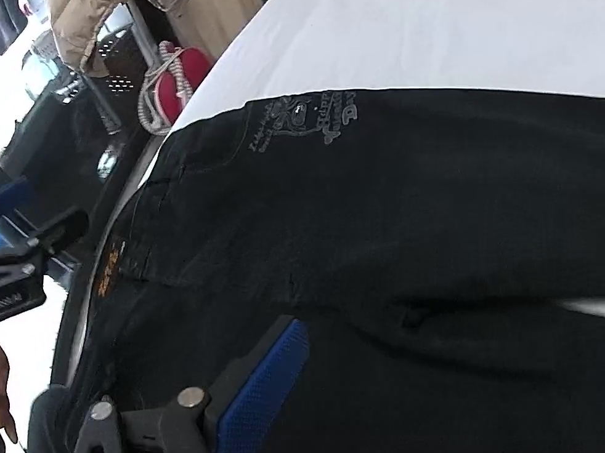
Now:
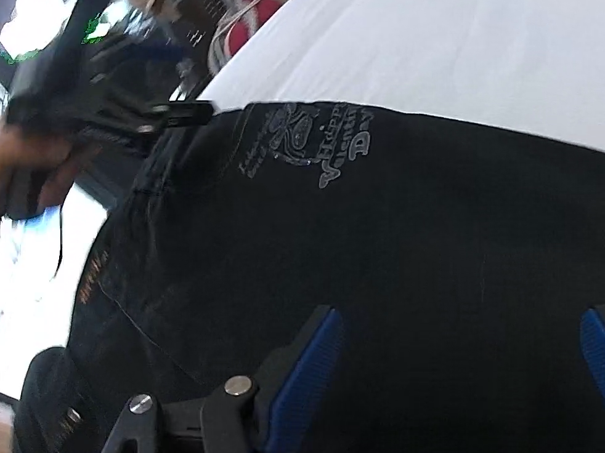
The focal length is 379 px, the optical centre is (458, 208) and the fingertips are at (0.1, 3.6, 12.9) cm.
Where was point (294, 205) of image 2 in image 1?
[309, 157]
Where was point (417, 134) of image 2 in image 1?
[393, 102]
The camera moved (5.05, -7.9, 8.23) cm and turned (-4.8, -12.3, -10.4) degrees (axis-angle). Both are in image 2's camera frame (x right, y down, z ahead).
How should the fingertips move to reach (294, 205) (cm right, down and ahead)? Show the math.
Same point in image 1: (309, 157)
Lens distortion: small
Without the rotation = (309, 157) rotated by (4.8, 12.3, 10.4) degrees = (409, 110)
Shift in x = 409 - 294 = 115 px
Pixels from centre = 409 - 458 = -49 px
Depth = (focal length * move right - pixels from centre * move ahead) / shift = (379 * 5.05 - (-49) * 8.23) / 115 = (1913.95 - (-403.27)) / 115 = 2317.22 / 115 = 20.1 cm
Right of the camera: about -9.3 cm
Down from the camera: about -0.2 cm
Offset = (right, down, depth) - fingertips = (-9.3, -0.2, 20.1) - (0.1, 3.6, 12.9) = (-9.4, -3.8, 7.2) cm
Between the fingers? no
